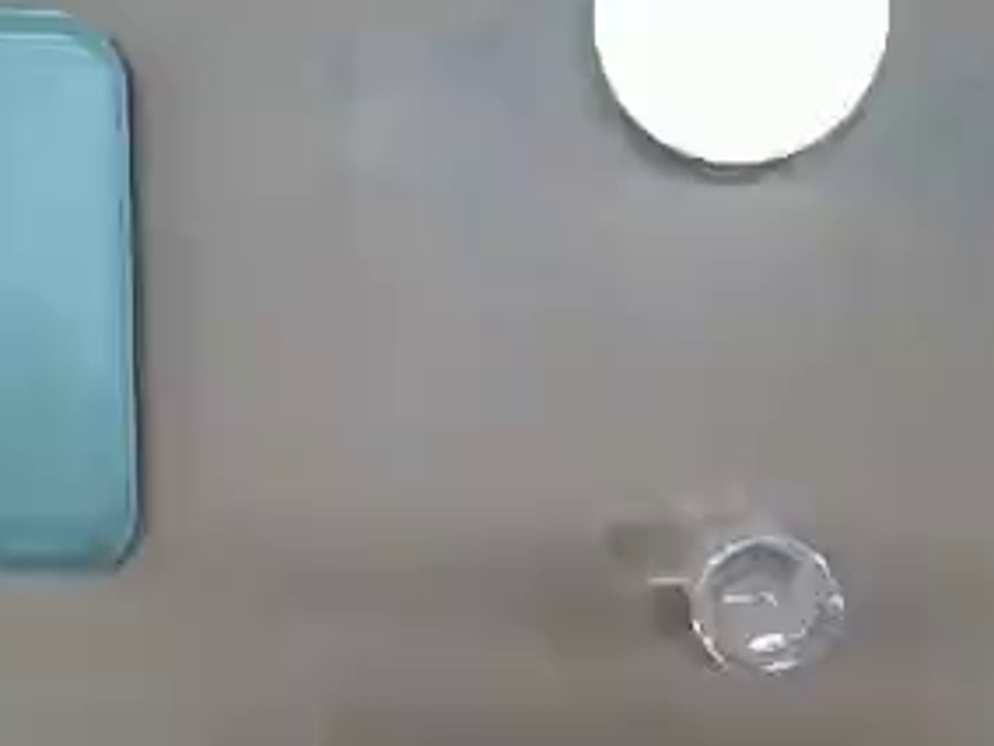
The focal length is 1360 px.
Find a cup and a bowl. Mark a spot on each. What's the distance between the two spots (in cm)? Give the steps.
Cup: pixel (768, 600), depth ~ 63.0 cm
Bowl: pixel (747, 15), depth ~ 55.6 cm
Difference across the image ~ 24.7 cm
Depth difference = 63.0 - 55.6 = 7.4 cm
Straight-line distance = sqrt(difference across the image**2 + depth difference**2) = sqrt(24.7**2 + 7.4**2) = 25.8 cm
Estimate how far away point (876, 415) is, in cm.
61.5
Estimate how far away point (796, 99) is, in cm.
55.4
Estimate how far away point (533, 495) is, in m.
0.624
